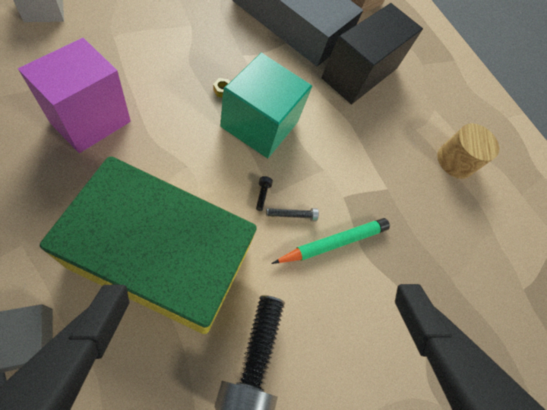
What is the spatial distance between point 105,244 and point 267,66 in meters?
0.153

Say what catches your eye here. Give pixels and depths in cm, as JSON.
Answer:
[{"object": "pen", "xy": [335, 241], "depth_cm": 24.3}, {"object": "bolt", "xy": [254, 362], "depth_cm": 19.3}, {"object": "sponge", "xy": [152, 243], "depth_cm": 18.9}, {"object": "cube", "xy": [263, 104], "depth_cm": 23.6}, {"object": "block", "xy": [78, 93], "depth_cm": 20.8}, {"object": "nut", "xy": [219, 84], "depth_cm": 28.7}]

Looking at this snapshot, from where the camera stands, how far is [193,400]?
0.199 m

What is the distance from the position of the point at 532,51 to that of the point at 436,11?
11.0 centimetres

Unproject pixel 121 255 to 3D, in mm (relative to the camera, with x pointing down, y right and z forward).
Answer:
(25, -75, 184)

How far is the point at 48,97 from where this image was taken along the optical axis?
7.95 inches

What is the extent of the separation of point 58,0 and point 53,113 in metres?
0.124

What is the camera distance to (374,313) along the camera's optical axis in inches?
9.37

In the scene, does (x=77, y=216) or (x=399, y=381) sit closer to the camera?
(x=77, y=216)

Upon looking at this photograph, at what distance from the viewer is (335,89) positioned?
30.8 centimetres

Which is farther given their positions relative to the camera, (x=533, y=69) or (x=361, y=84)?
(x=533, y=69)

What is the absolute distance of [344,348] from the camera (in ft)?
0.739

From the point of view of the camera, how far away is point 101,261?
0.181 metres

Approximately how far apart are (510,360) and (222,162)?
233 mm

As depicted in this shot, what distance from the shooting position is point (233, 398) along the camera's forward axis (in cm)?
17.8

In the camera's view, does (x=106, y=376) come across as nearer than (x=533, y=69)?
Yes

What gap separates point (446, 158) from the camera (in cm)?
29.1

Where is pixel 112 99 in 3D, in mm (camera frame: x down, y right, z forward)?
(-67, -101, 232)
